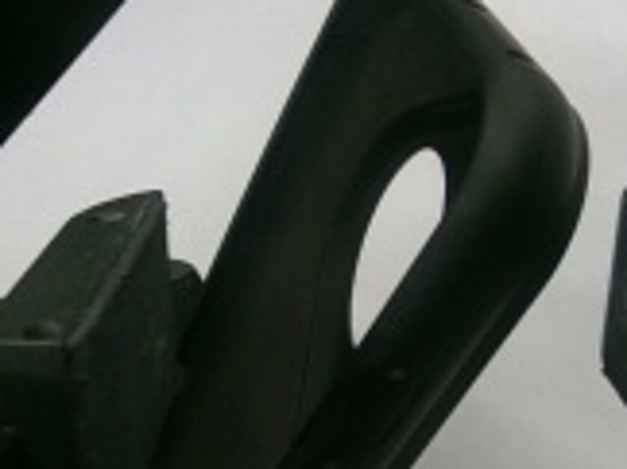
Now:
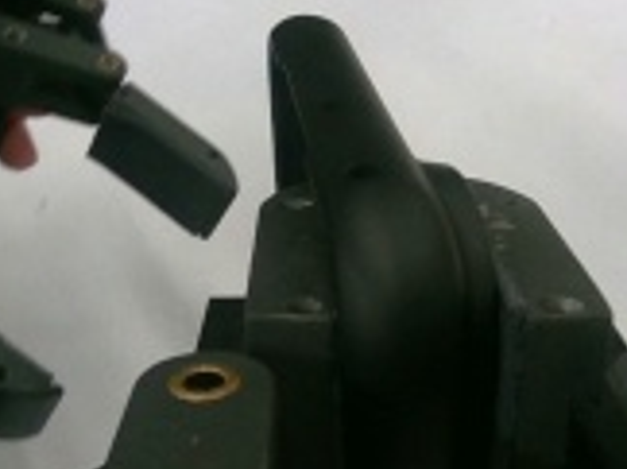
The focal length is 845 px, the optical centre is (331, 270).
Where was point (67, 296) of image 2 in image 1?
out of view
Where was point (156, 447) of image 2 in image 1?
on the gripper
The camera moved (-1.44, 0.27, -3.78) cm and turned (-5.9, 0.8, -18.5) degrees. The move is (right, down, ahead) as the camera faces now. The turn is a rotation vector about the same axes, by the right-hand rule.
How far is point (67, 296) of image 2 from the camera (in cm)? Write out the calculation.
In image 1: out of view, so can't triangulate
Depth by eye ≈ 34.7 cm
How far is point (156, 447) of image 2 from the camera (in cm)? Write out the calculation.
In image 1: it moves with the camera, so can't triangulate
Depth by eye ≈ 6.6 cm
